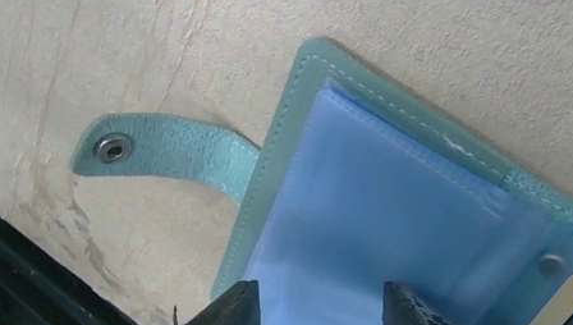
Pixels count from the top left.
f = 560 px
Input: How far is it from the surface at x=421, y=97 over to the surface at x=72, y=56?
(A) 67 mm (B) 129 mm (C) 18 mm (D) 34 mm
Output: B
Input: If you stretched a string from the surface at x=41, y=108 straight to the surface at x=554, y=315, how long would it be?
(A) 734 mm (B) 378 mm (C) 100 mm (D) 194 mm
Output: D
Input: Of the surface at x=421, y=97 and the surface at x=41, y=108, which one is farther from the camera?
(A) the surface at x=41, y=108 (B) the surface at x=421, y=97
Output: A
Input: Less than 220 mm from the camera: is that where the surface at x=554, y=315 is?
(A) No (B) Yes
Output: B
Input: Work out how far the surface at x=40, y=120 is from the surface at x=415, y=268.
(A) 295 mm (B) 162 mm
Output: B
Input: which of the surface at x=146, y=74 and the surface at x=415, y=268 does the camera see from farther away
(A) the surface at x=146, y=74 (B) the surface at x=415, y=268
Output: A
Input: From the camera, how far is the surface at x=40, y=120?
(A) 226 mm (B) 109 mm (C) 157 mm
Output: A
